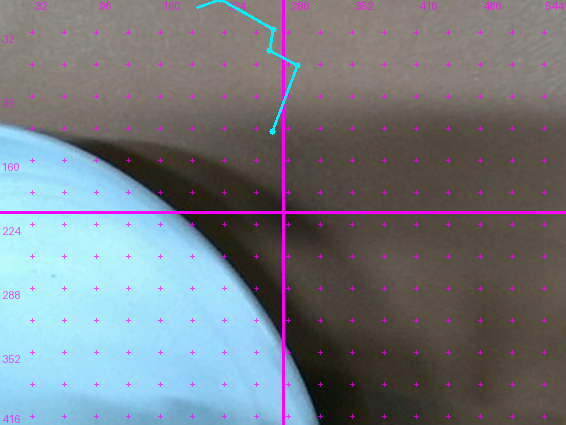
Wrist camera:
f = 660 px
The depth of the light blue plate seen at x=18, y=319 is 0.206 m.
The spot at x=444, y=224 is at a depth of 0.158 m.
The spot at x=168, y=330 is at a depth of 0.187 m.
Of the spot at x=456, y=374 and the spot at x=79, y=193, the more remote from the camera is the spot at x=79, y=193.
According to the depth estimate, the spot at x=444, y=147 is 0.155 m from the camera.
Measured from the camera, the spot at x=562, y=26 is 0.141 m away.
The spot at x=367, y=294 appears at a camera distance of 0.167 m.
